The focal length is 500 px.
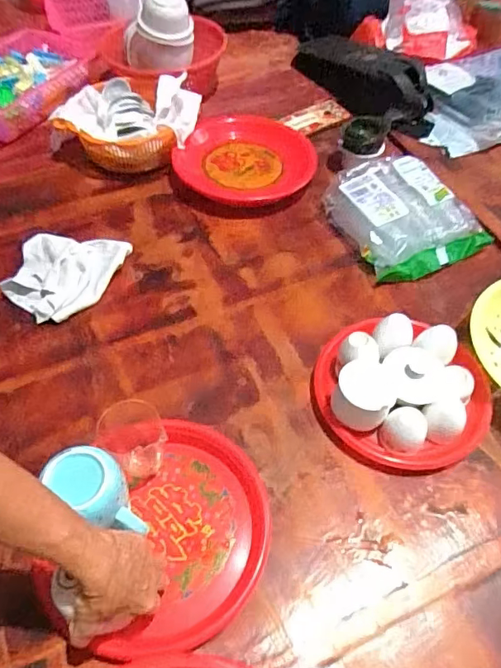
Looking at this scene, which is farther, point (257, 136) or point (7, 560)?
point (257, 136)

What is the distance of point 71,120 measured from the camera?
0.951m

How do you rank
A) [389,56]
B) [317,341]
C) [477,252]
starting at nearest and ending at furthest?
[317,341], [477,252], [389,56]

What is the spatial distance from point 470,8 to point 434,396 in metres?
1.123

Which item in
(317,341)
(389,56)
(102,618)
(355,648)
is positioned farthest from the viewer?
(389,56)

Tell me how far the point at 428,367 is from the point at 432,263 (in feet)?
0.762

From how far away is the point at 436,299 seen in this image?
795mm

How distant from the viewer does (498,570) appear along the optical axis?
1.771 feet

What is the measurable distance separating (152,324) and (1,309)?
244 millimetres

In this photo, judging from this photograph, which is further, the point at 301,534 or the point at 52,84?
the point at 52,84

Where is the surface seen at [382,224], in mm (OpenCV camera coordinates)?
(210, -174, 805)

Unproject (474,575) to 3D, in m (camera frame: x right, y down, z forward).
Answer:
(0.250, 0.270, 0.537)

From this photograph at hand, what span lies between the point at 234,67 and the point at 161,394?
37.09 inches

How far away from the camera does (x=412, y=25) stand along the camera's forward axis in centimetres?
123.4

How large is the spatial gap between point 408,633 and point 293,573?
0.431ft

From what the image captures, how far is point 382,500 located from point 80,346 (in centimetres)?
46.9

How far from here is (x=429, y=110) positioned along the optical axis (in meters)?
1.050

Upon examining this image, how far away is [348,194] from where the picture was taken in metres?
0.848

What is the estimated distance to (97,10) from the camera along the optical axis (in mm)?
1297

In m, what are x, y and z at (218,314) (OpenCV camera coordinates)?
(-0.048, -0.029, 0.764)

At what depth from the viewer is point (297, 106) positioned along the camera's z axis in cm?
114.5

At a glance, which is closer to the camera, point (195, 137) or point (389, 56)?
point (195, 137)

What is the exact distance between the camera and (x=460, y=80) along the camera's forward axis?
1.055 metres
